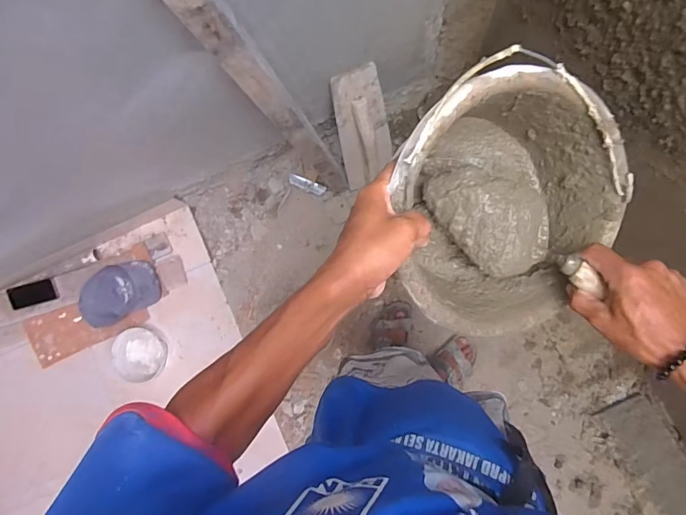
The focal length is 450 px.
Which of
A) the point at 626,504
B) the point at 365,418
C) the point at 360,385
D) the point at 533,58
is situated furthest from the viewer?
the point at 626,504

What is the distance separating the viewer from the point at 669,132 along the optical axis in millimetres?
696

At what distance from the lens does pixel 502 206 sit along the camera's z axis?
45.6 cm

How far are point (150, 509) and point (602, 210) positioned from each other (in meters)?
0.474

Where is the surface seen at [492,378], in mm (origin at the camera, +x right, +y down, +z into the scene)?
(435, 353, 1305)

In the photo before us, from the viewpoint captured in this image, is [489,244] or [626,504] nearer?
[489,244]

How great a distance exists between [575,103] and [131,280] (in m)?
1.289

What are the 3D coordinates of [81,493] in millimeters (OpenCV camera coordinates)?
(-168, 152, 287)

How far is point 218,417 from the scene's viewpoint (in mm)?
362

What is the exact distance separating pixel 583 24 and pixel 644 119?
7.38 inches

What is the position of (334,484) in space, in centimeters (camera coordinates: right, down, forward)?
(-0.6, 17.4, 34.3)

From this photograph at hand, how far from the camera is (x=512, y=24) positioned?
36.95 inches

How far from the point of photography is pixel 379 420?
524 mm

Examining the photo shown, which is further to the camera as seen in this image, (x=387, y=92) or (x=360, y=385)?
(x=387, y=92)

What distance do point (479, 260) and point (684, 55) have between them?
1.429 feet

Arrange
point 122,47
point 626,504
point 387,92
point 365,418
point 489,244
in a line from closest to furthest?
point 489,244 → point 365,418 → point 122,47 → point 387,92 → point 626,504

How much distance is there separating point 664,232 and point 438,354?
661 millimetres

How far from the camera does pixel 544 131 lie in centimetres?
46.9

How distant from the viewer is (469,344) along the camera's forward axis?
4.309ft

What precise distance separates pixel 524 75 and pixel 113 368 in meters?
1.418

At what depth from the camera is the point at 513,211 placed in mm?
455

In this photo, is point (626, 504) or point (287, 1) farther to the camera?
point (626, 504)

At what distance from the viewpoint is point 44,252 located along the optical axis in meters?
1.332
